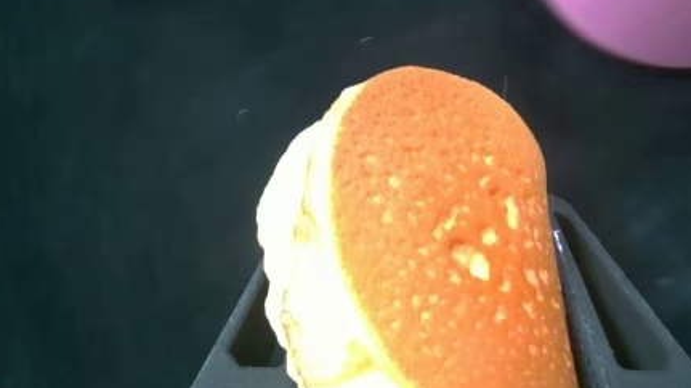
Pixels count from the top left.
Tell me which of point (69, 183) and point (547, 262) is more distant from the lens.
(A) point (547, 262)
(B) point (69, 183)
(B) point (69, 183)
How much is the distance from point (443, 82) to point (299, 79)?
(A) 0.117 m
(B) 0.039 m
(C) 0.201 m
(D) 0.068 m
(D) 0.068 m
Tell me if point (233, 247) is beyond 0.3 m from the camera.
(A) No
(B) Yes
(A) No
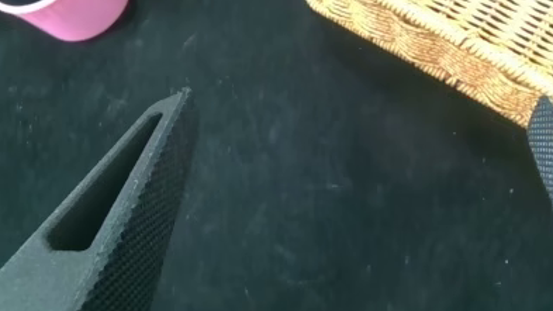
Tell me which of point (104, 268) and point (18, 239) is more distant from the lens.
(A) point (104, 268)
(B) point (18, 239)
(B) point (18, 239)
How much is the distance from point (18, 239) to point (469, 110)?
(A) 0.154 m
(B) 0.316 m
(B) 0.316 m
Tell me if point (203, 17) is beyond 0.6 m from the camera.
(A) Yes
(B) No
(B) No
